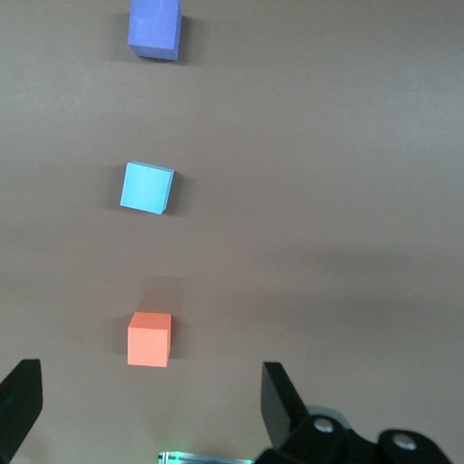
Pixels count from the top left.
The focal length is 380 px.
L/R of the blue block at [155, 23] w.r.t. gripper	left
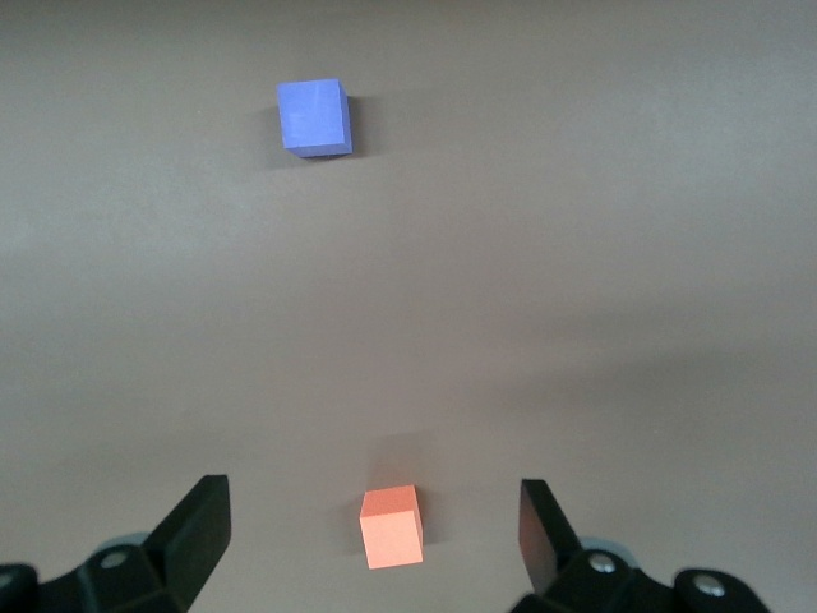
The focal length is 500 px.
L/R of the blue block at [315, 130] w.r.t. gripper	left
